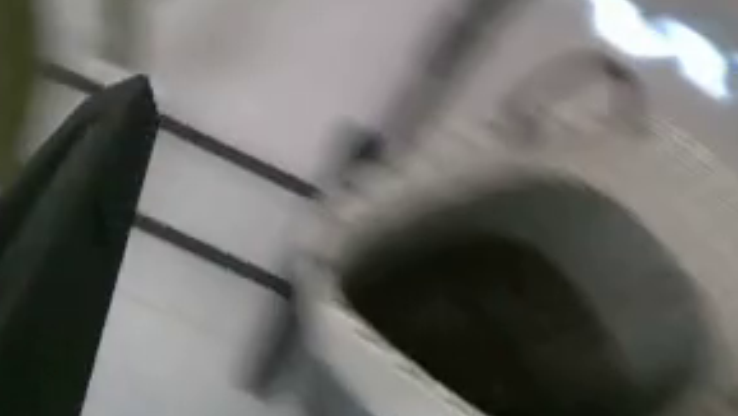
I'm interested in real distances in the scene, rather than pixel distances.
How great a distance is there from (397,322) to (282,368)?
0.509ft

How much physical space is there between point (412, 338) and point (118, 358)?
362 mm

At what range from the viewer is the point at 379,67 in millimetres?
1302

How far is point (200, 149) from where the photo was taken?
1143 mm

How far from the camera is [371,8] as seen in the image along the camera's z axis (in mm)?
1342

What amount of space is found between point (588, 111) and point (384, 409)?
13.21 inches

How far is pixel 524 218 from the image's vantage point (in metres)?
1.017

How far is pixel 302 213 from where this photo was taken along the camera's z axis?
1161mm

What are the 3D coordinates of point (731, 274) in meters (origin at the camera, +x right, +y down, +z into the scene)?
(0.399, 0.072, 0.901)

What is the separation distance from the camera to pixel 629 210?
3.073 ft

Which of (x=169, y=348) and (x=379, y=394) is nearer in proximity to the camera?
(x=379, y=394)

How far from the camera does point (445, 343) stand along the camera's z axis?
1.122 meters

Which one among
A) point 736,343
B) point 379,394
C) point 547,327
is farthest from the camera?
point 547,327

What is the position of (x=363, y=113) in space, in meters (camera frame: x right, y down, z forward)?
(-0.007, -0.146, 1.258)

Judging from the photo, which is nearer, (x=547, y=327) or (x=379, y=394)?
(x=379, y=394)

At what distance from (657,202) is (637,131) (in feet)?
0.397

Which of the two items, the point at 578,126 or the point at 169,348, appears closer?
the point at 578,126

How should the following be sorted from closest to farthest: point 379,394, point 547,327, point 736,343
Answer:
point 379,394 → point 736,343 → point 547,327

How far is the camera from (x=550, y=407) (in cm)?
109.4

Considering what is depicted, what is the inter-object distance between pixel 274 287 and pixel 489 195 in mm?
319

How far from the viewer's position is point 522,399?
112.3cm

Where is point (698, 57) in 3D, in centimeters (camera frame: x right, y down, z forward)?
(64.0, -29.3, 155.5)

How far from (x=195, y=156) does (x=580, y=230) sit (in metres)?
0.522
